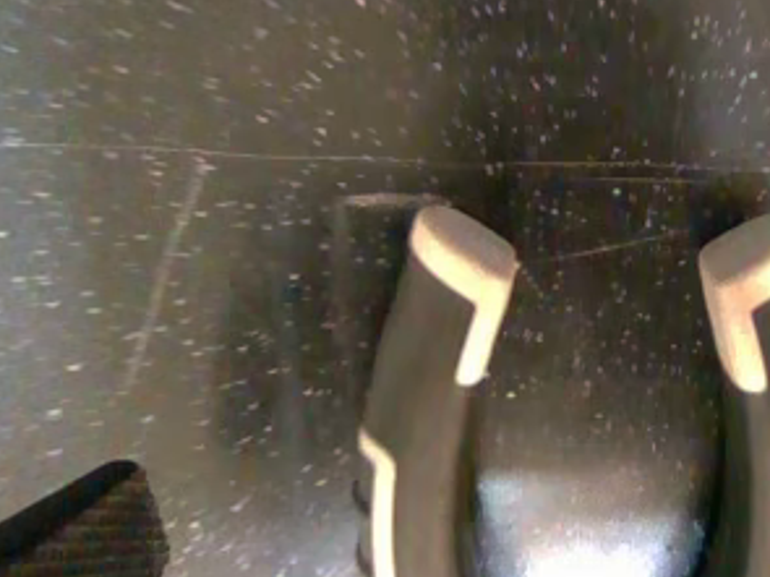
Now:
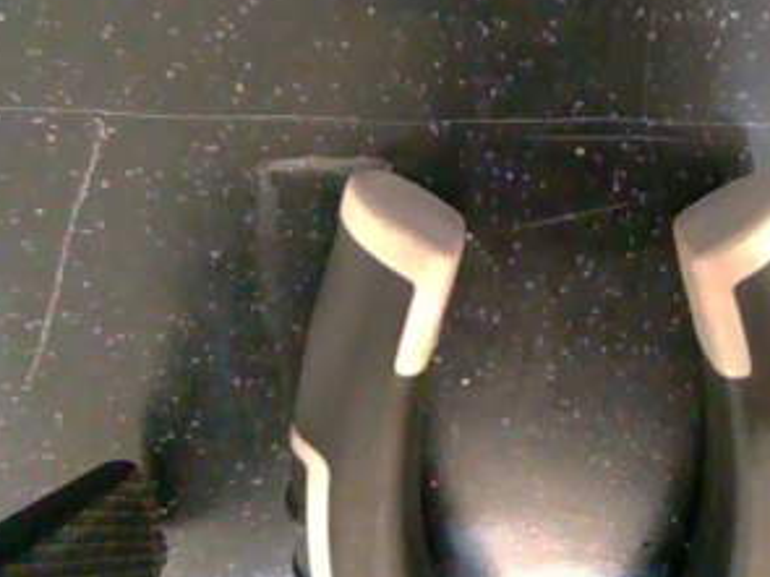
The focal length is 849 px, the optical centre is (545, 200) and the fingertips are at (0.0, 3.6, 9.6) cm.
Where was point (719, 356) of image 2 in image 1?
[737, 372]
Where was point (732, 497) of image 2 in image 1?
[748, 503]
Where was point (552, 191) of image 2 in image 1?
[591, 226]
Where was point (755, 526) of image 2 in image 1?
[769, 530]
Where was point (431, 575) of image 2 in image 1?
[476, 572]
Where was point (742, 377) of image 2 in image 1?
[758, 391]
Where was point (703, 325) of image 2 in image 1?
[723, 344]
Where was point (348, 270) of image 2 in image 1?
[416, 293]
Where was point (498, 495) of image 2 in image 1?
[537, 499]
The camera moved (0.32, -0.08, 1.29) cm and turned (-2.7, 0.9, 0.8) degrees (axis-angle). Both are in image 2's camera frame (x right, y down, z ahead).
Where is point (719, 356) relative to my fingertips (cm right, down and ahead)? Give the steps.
In image 1: (737, 372)
Lens distortion: small
Corrected for the turn = (737, 372) rotated by (2.7, -0.9, -0.8) degrees = (724, 328)
Shift in y = 328 − 356 = -28 px
Pixels from centre = 328 − 200 = 128 px
Depth = (focal length × move down − pixels from centre × move ahead) / shift = (849 × (-0.08) − 128 × 1.29) / (-28) = (-67.92 − 165.12) / (-28) = -233.04 / (-28) = 8.3 cm
Right of the camera = (x − centre x) × depth / focal length = (719 − 545) × 8.3 / 849 = 1.7 cm
Down from the camera = (y − centre y) × depth / focal length = (356 − 200) × 8.3 / 849 = 1.5 cm
From the fingertips = (right, down, depth) − fingertips = (1.7, 1.5, 8.3) − (0.0, 3.6, 9.6) = (1.7, -2.1, -1.3) cm
Between the fingers? no
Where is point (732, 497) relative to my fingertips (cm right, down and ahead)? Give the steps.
In image 1: (748, 503)
Lens distortion: small
Corrected for the turn = (748, 503) rotated by (2.7, -0.9, -0.8) degrees = (735, 455)
Shift in y = 455 − 497 = -42 px
Pixels from centre = 455 − 200 = 255 px
Depth = (focal length × move down − pixels from centre × move ahead) / shift = (849 × (-0.08) − 255 × 1.29) / (-42) = (-67.92 − 328.95) / (-42) = -396.87 / (-42) = 9.4 cm
Right of the camera = (x − centre x) × depth / focal length = (732 − 545) × 9.4 / 849 = 2.1 cm
Down from the camera = (y − centre y) × depth / focal length = (497 − 200) × 9.4 / 849 = 3.3 cm
From the fingertips = (right, down, depth) − fingertips = (2.1, 3.3, 9.4) − (0.0, 3.6, 9.6) = (2.1, -0.3, -0.2) cm
Between the fingers? maybe
